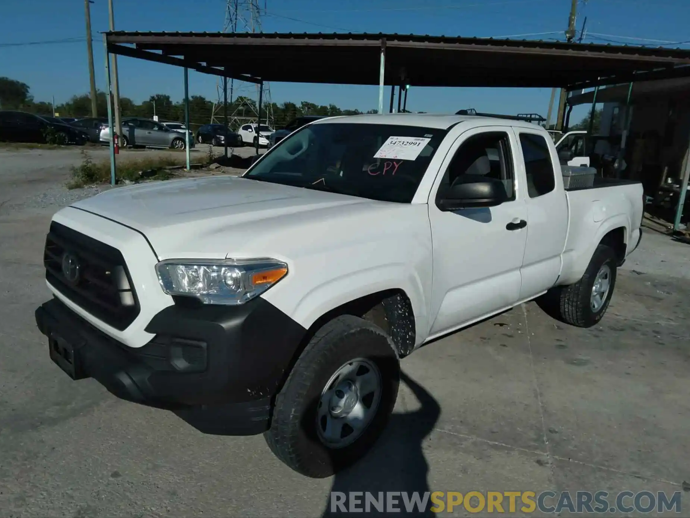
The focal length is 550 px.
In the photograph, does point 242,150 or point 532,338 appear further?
point 242,150

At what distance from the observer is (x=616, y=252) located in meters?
5.59

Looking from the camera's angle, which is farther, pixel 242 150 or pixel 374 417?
pixel 242 150

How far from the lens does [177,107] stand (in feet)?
195

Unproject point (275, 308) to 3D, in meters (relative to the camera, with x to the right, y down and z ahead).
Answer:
(-0.31, 0.22, 2.47)

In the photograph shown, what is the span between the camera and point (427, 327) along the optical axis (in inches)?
135

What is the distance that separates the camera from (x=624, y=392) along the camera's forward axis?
410 centimetres

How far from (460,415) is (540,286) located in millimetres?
1425

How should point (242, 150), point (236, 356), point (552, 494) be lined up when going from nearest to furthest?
point (236, 356)
point (552, 494)
point (242, 150)

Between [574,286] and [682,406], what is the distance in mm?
1437

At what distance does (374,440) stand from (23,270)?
197 inches

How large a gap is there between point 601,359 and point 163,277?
3806 mm

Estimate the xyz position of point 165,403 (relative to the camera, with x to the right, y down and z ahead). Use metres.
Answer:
(-0.81, 0.65, 2.48)

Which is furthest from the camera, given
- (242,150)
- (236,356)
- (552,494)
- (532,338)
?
(242,150)

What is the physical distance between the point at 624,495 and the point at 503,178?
2.25 metres

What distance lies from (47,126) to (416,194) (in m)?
28.0

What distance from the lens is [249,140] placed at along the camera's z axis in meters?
34.9

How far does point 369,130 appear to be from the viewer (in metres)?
4.10

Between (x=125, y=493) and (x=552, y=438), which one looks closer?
(x=125, y=493)

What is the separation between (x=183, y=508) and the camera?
267 cm

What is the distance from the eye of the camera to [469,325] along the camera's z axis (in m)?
4.27

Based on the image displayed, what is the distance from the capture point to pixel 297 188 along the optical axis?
148 inches

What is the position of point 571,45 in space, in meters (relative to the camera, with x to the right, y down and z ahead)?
(4.18, -3.93, 10.24)
